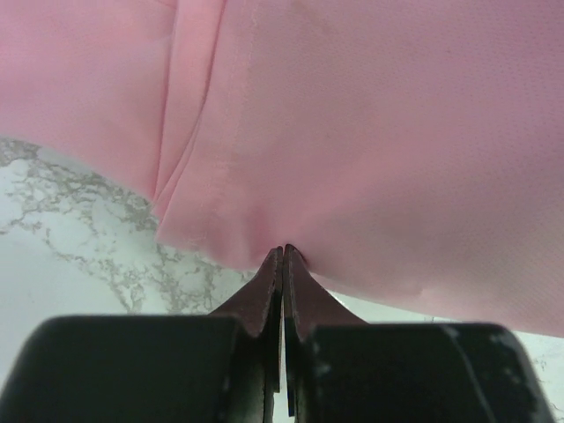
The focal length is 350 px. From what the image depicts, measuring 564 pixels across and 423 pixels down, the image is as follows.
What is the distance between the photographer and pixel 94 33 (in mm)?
152

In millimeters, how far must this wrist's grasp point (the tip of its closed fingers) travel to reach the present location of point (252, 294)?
56

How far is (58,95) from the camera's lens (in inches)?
6.09

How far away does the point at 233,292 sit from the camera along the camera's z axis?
188 mm

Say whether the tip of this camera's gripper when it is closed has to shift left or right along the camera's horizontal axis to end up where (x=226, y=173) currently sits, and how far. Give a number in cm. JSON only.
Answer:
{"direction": "left", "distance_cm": 2.6}

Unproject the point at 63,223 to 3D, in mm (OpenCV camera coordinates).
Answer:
(-113, 5, 173)

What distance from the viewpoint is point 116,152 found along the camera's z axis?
0.162 m

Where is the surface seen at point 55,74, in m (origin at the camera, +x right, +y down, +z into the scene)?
(-0.104, -0.062, 0.154)

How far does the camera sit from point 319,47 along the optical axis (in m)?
0.134

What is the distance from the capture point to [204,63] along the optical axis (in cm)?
15.0

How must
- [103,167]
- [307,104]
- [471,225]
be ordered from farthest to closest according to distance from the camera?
1. [103,167]
2. [307,104]
3. [471,225]

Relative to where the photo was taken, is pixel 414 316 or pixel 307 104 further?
pixel 414 316

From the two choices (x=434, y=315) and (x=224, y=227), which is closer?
(x=434, y=315)

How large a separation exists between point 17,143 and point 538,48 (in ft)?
0.712

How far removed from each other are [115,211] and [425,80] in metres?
0.153

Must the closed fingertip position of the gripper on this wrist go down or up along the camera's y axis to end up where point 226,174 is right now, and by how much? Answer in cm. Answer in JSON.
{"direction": "up", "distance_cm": 3.6}

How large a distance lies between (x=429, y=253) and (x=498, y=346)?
0.103 meters

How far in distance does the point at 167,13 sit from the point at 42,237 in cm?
12.5

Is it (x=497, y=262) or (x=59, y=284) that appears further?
(x=59, y=284)

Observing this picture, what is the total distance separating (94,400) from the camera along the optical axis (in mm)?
30

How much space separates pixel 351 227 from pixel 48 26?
15.8cm

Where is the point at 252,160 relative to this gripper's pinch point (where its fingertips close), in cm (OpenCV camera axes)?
(-1.4, -4.2, 0.8)

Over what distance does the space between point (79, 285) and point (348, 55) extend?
6.78 inches

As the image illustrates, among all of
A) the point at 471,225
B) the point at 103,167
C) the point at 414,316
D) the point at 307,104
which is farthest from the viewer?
the point at 414,316

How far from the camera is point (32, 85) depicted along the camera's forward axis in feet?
0.504

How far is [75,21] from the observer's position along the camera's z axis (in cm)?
15.1

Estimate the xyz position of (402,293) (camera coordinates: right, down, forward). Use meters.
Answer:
(0.047, 0.033, 0.141)
